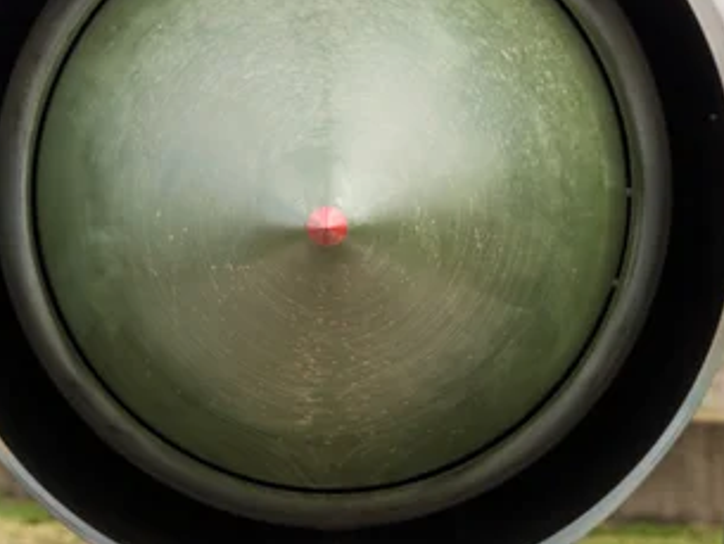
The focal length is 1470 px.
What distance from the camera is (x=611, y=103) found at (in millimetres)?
2394

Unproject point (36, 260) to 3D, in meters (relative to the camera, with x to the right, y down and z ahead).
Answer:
(-0.54, -0.02, 2.42)

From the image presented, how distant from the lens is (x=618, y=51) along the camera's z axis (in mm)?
2404

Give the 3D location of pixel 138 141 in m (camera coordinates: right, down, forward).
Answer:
(-0.34, -0.20, 2.22)

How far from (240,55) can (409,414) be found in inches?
24.3

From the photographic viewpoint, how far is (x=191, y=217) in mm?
2152

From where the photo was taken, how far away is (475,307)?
2.25m

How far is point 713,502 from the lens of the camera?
10445mm

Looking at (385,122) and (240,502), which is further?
(240,502)

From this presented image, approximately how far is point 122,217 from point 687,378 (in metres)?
0.94

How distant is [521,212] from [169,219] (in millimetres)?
530

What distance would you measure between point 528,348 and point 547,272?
132mm

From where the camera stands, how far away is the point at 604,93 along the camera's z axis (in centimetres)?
239

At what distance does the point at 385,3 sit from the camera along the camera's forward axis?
222 centimetres

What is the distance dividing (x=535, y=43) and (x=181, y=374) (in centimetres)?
77

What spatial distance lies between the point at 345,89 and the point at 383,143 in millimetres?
101

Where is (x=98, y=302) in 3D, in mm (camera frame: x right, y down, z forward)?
(-419, 49, 2333)

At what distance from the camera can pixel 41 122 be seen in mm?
2387

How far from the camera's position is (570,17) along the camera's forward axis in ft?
7.82
